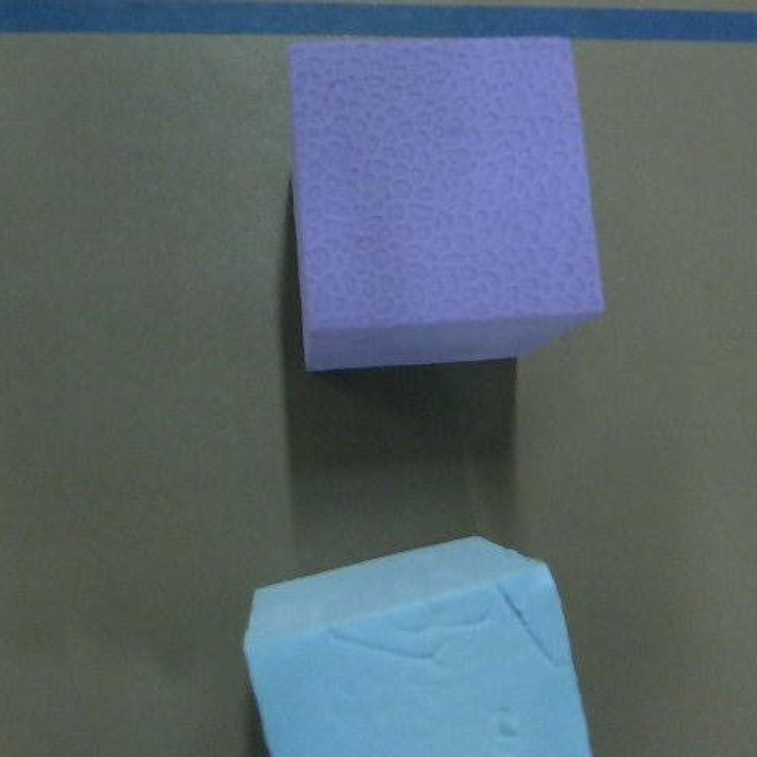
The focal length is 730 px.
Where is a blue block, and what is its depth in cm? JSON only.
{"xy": [412, 661], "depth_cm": 13.8}
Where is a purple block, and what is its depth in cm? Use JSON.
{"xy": [439, 199], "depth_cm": 14.6}
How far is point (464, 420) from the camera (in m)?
0.202
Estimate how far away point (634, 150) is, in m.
0.216
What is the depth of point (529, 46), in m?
0.152
